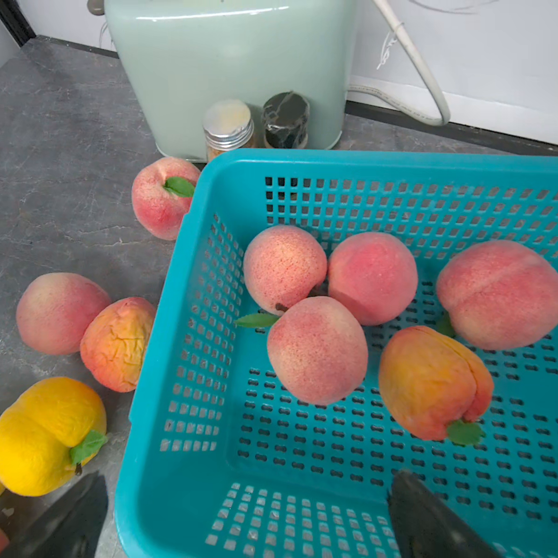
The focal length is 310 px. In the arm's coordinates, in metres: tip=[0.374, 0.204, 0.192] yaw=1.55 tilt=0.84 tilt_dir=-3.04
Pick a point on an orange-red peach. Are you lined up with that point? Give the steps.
Orange-red peach: at (373, 275)
Going straight down, the gripper lands at: (279, 425)
Gap right in the picture ~ 0.078 m
Gap up in the picture ~ 0.101 m
Picture right, in the arm's axes = (cos(yaw), sin(yaw)) = (cos(1.55), sin(1.55)) = (0.021, 1.000)
Picture up, in the arm's axes = (-sin(yaw), cos(yaw)) = (-1.000, 0.021)
Move = gap right * picture right + gap up * picture up = 0.078 * (0.021, 1.000) + 0.101 * (-1.000, 0.021) = (-0.099, 0.080) m
New position = tip + move = (0.374, 0.204) + (-0.099, 0.080) = (0.275, 0.284) m
Distance to move = sqrt((-0.099)**2 + 0.080**2) = 0.127 m
Lined up (within 0.02 m)? 0.127 >= 0.02, so no
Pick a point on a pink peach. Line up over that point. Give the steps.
Pink peach: at (159, 208)
Going straight down, the gripper lands at: (279, 425)
Gap right in the picture ~ -0.106 m
Gap up in the picture ~ 0.179 m
Picture right, in the arm's axes = (cos(yaw), sin(yaw)) = (cos(1.55), sin(1.55)) = (0.021, 1.000)
Picture up, in the arm's axes = (-sin(yaw), cos(yaw)) = (-1.000, 0.021)
Move = gap right * picture right + gap up * picture up = -0.106 * (0.021, 1.000) + 0.179 * (-1.000, 0.021) = (-0.181, -0.102) m
New position = tip + move = (0.374, 0.204) + (-0.181, -0.102) = (0.193, 0.102) m
Distance to move = sqrt((-0.181)**2 + (-0.102)**2) = 0.208 m
Lined up before the move (within 0.02 m)? 0.208 >= 0.02, so no
